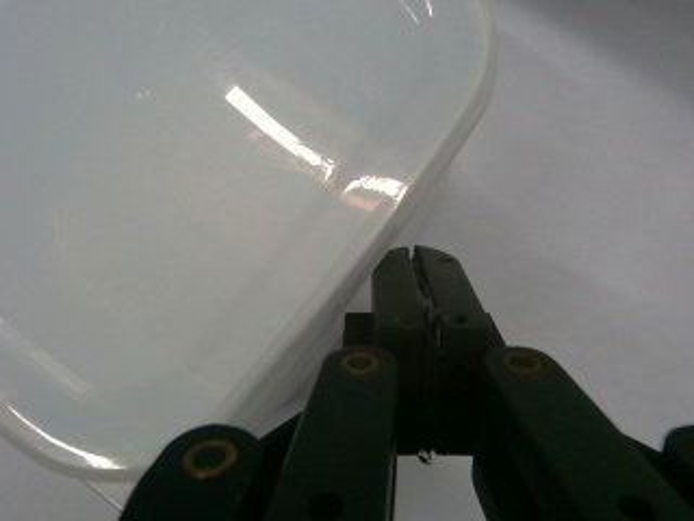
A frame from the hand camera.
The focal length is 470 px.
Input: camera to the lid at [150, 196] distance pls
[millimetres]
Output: 166mm
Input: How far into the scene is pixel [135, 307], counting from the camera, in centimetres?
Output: 15.8cm
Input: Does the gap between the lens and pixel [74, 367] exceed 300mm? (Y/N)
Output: N
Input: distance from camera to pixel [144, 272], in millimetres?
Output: 161mm
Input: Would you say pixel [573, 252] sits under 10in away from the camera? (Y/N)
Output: Y
